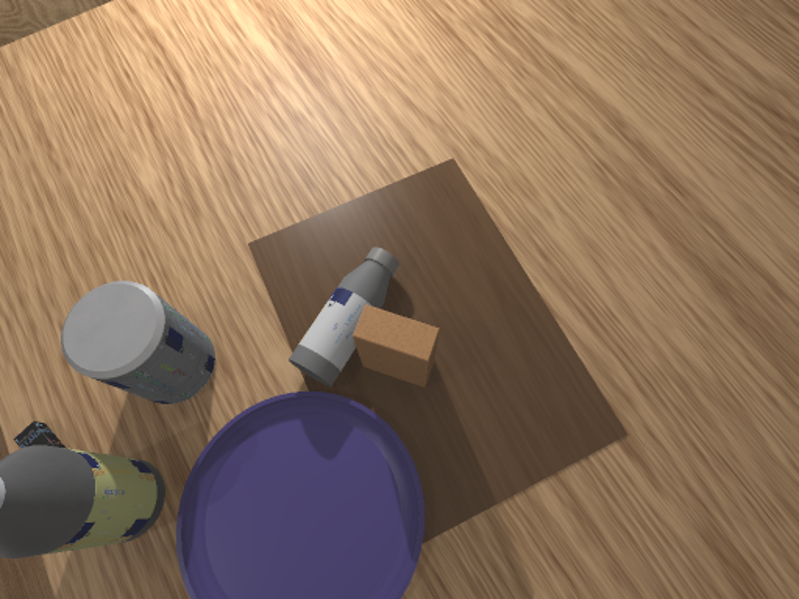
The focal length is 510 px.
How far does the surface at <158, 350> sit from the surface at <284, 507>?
about 16.3 centimetres

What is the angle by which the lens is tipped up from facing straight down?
about 22 degrees

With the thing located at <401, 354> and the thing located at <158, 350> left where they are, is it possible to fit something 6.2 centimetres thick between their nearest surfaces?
yes

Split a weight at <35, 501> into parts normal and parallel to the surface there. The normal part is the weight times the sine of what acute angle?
about 30 degrees

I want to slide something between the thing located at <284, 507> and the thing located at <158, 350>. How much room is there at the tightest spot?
about 4.3 centimetres

